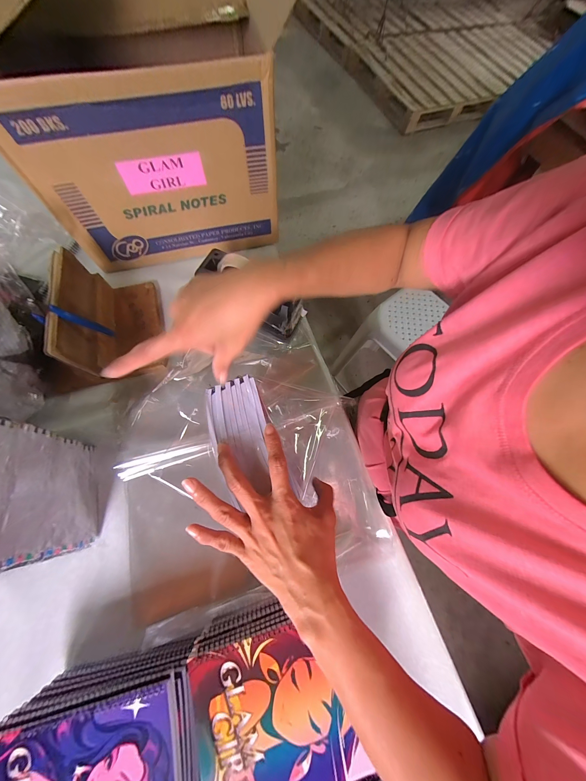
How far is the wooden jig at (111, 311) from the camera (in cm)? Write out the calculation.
Endpoints: (69, 251), (69, 366)
Real size ~ 21.9 cm
Size in the image = 366 - 251 = 115 px
Focal length ~ 260 px
Depth = focal length * real size / size in the image = 260 * 21.9 / 115 = 49.5 cm
